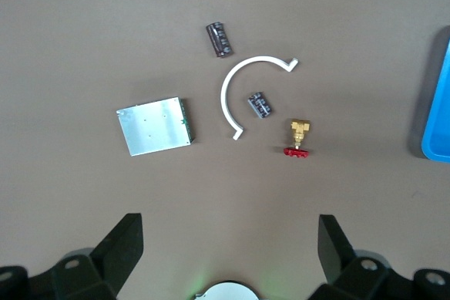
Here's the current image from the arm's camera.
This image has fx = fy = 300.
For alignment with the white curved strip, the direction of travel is right.
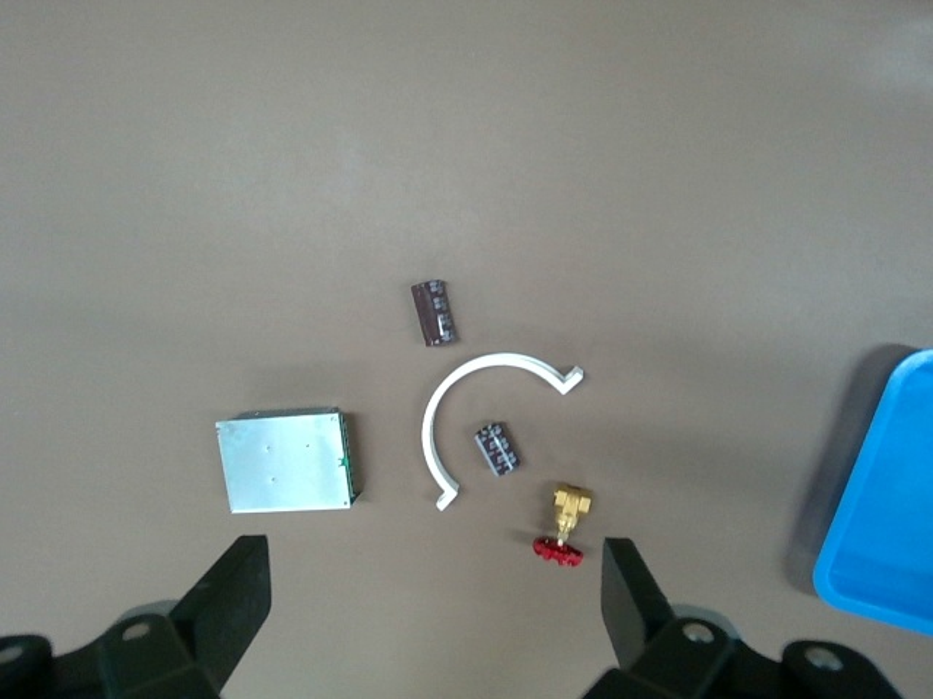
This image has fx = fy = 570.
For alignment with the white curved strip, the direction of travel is right.
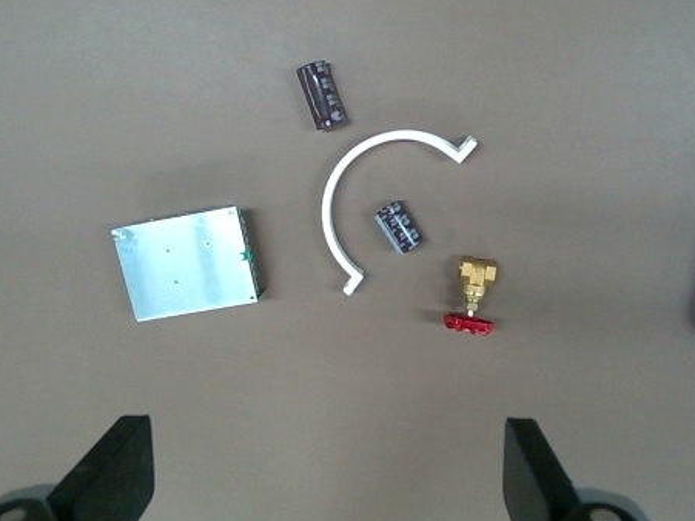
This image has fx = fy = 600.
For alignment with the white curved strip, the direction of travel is right.
